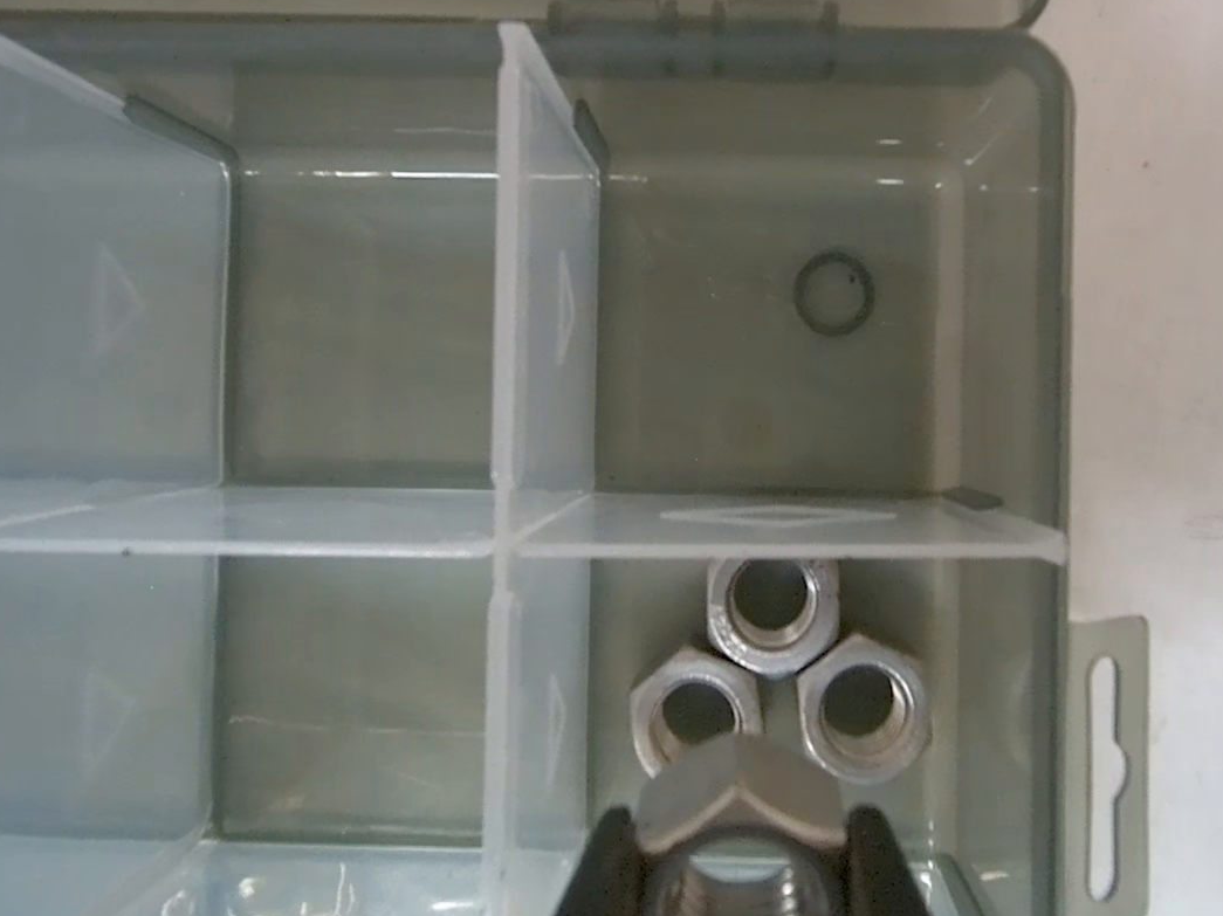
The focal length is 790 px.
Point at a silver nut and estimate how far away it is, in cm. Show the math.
Position in the image: (767, 641)
Endpoints: (706, 617), (839, 619)
Apparent size = √((839 - 706)² + (619 - 617)²) = 133 px
Physical size ≈ 2.4 cm
Distance from the camera = focal length × physical size / apparent size = 790 × 2.4 / 133 = 14.3 cm
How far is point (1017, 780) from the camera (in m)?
0.125
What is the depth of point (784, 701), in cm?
14.8
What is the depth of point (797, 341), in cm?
15.4
